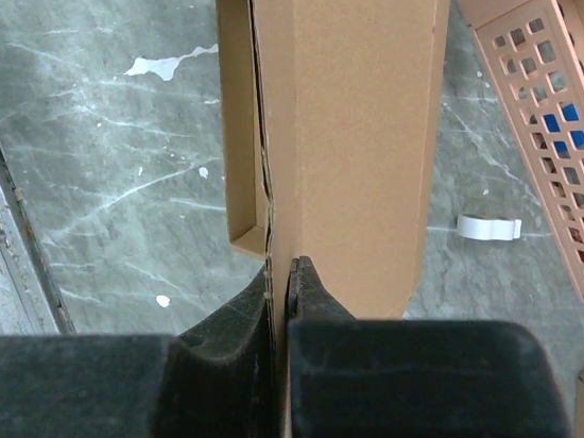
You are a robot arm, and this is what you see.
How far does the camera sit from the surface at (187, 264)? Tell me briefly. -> Estimated at 0.33 m.
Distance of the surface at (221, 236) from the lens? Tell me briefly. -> Somewhere near 0.33 m.
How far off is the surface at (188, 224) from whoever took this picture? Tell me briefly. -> The camera is 0.32 m from the surface at (188, 224).
